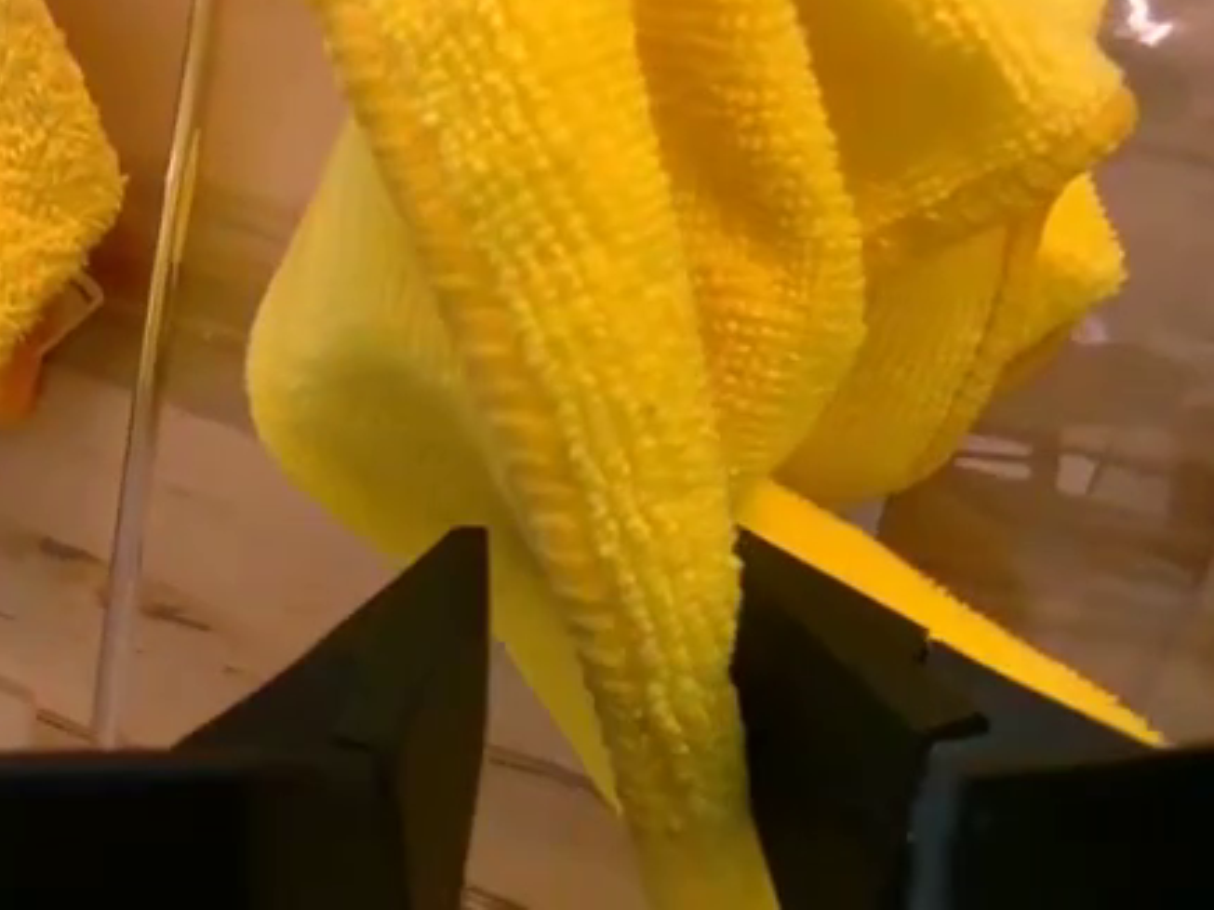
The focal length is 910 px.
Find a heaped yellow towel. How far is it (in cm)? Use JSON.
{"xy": [707, 230], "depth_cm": 8.9}
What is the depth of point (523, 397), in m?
0.077
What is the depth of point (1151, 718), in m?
0.167
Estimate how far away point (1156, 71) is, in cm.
14.9
